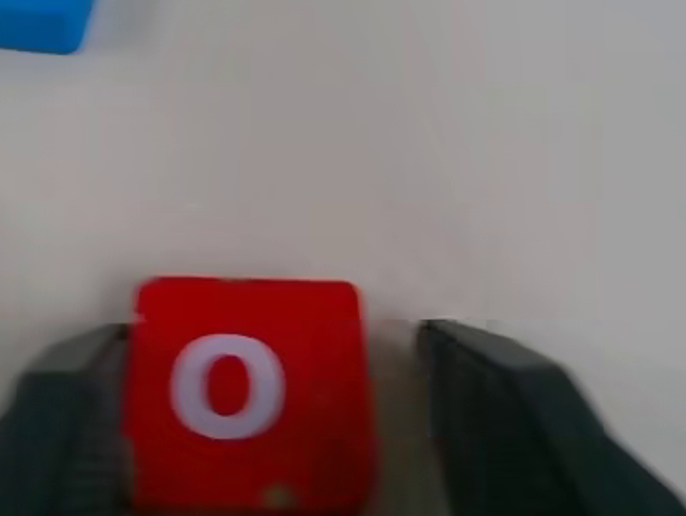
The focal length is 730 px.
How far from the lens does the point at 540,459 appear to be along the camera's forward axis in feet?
0.240

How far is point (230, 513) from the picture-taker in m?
0.088

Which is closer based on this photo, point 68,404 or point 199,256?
point 68,404

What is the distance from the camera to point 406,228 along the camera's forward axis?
0.121 m

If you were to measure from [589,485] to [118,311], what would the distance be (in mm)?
68

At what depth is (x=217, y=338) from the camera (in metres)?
0.097

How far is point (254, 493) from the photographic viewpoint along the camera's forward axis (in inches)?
3.40

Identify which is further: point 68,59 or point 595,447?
point 68,59

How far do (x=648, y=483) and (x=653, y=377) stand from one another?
1.85 inches

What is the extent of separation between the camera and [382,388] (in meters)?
0.109

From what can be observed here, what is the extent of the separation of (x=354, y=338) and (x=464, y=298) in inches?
0.98

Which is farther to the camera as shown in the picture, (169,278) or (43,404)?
(169,278)

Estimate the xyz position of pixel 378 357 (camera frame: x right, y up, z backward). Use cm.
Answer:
(0.5, -1.5, -11.1)

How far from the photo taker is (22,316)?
0.333ft

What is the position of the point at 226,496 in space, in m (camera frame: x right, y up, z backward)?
(-0.014, -0.029, -0.086)

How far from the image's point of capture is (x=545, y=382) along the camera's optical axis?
0.265 ft

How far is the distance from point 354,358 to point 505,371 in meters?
0.021

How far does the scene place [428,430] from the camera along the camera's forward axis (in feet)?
0.349

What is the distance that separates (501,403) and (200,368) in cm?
3.8

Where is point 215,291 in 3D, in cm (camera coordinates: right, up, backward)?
(-1.8, -0.5, -10.0)
